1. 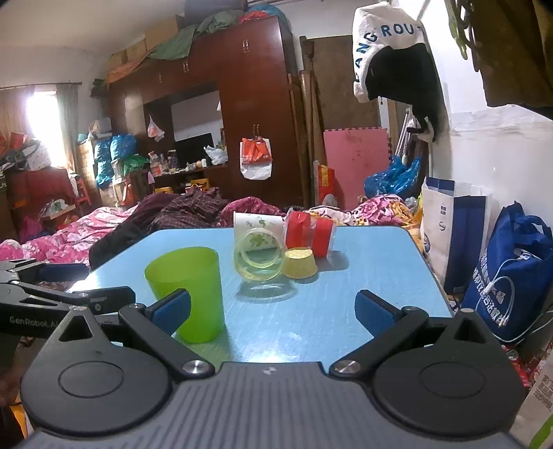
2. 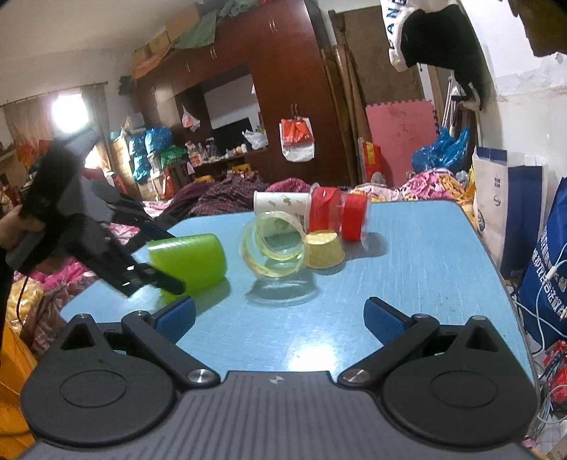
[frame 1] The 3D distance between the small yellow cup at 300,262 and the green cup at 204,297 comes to 15.0 cm.
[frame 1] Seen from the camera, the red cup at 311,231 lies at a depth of 36.4 cm.
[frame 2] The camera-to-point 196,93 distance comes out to 313.0 cm.
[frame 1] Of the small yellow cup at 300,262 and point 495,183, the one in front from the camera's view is the small yellow cup at 300,262.
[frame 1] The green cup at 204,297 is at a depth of 22.2 cm.
